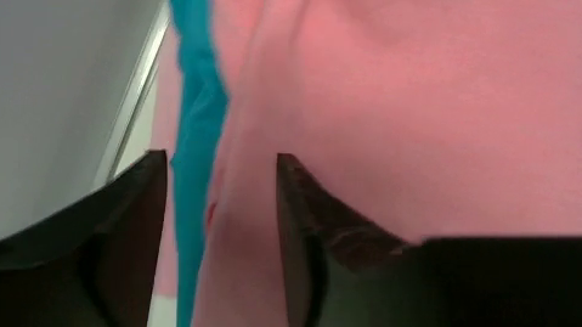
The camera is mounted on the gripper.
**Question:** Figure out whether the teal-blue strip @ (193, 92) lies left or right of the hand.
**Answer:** Left

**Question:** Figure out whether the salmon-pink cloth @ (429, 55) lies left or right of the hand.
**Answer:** Right

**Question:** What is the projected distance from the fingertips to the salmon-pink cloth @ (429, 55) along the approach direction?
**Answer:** Approx. 4.9 cm

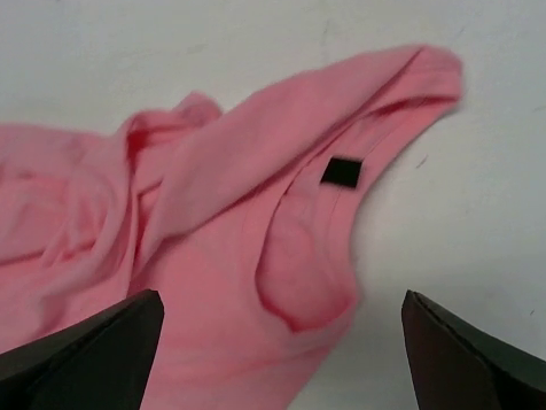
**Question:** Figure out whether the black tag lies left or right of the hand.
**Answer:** Right

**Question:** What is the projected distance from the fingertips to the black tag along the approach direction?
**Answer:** Approx. 10.4 cm

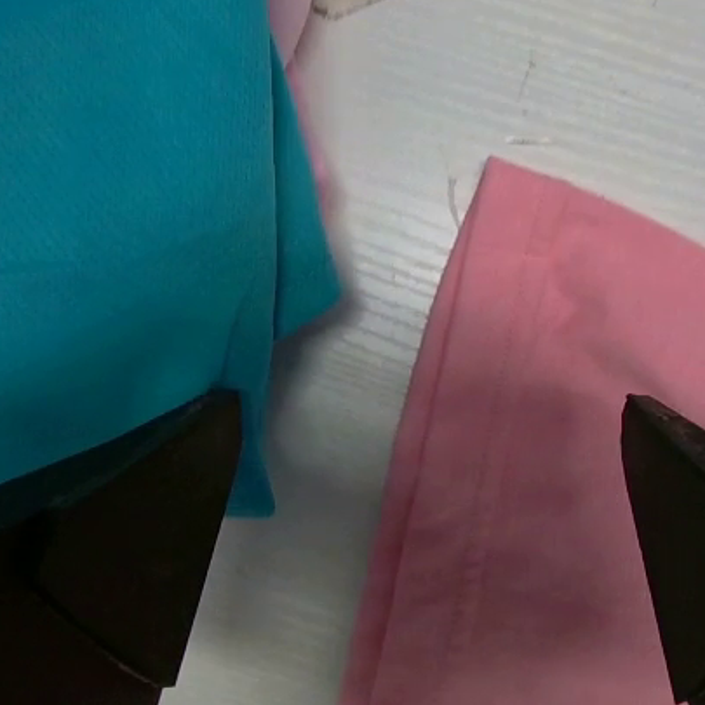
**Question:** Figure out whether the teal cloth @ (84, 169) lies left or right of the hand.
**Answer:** Left

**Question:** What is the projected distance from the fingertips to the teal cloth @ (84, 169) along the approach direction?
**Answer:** Approx. 2.4 cm

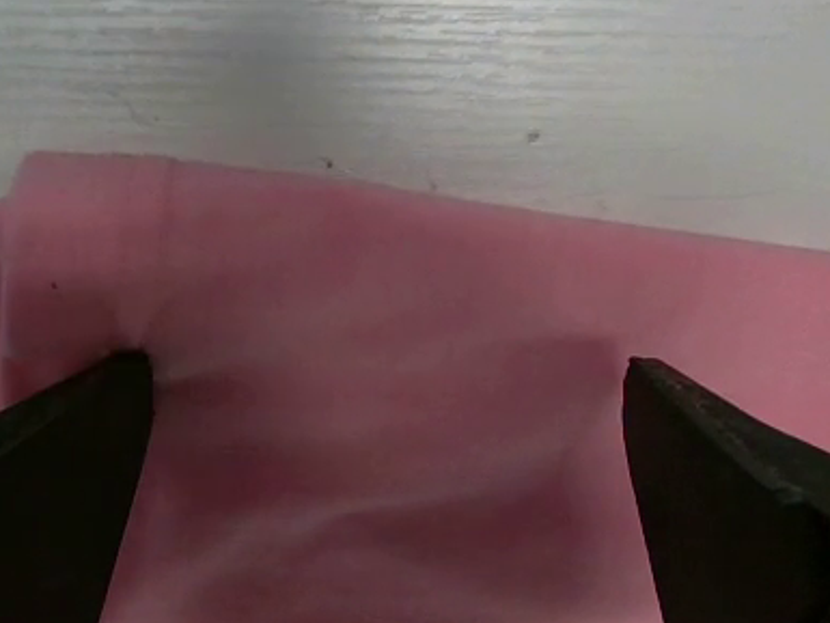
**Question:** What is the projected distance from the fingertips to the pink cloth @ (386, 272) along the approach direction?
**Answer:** Approx. 1.6 cm

